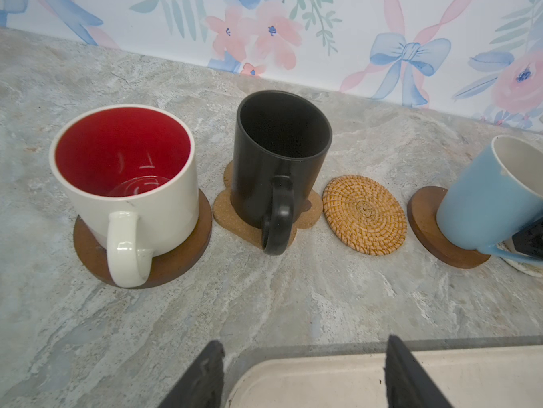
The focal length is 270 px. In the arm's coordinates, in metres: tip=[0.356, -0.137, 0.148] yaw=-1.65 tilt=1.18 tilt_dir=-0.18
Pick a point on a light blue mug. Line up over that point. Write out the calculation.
Light blue mug: at (491, 197)
Going straight down, the gripper lands at: (254, 401)
Offset right in the picture ≈ 0.202 m
Offset up in the picture ≈ 0.142 m
Picture right, in the arm's axes = (cos(yaw), sin(yaw)) = (cos(-1.65), sin(-1.65)) = (-0.079, -0.997)
Picture up, in the arm's axes = (-sin(yaw), cos(yaw)) = (0.997, -0.079)
Move = offset right · picture right + offset up · picture up = 0.202 · (-0.079, -0.997) + 0.142 · (0.997, -0.079) = (0.126, -0.213) m
Target = tip + move = (0.356, -0.137) + (0.126, -0.213) = (0.482, -0.350) m
Distance to move = √(0.126² + (-0.213)²) = 0.247 m
Lined up to begin with (within 0.02 m)? 0.247 ≥ 0.02, so no
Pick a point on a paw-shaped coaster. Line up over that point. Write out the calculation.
Paw-shaped coaster: at (223, 215)
Going straight down, the gripper lands at: (254, 401)
Offset right in the picture ≈ -0.045 m
Offset up in the picture ≈ 0.142 m
Picture right, in the arm's axes = (cos(yaw), sin(yaw)) = (cos(-1.65), sin(-1.65)) = (-0.079, -0.997)
Picture up, in the arm's axes = (-sin(yaw), cos(yaw)) = (0.997, -0.079)
Move = offset right · picture right + offset up · picture up = -0.045 · (-0.079, -0.997) + 0.142 · (0.997, -0.079) = (0.145, 0.034) m
Target = tip + move = (0.356, -0.137) + (0.145, 0.034) = (0.501, -0.103) m
Distance to move = √(0.145² + 0.034²) = 0.149 m
Lined up to begin with (within 0.02 m)? 0.149 ≥ 0.02, so no
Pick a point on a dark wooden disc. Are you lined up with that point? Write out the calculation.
Dark wooden disc: at (427, 223)
Going straight down, the gripper lands at: (254, 401)
Offset right in the picture ≈ 0.193 m
Offset up in the picture ≈ 0.168 m
Picture right, in the arm's axes = (cos(yaw), sin(yaw)) = (cos(-1.65), sin(-1.65)) = (-0.079, -0.997)
Picture up, in the arm's axes = (-sin(yaw), cos(yaw)) = (0.997, -0.079)
Move = offset right · picture right + offset up · picture up = 0.193 · (-0.079, -0.997) + 0.168 · (0.997, -0.079) = (0.152, -0.206) m
Target = tip + move = (0.356, -0.137) + (0.152, -0.206) = (0.508, -0.343) m
Distance to move = √(0.152² + (-0.206)²) = 0.256 m
Lined up (within 0.02 m)? 0.256 ≥ 0.02, so no
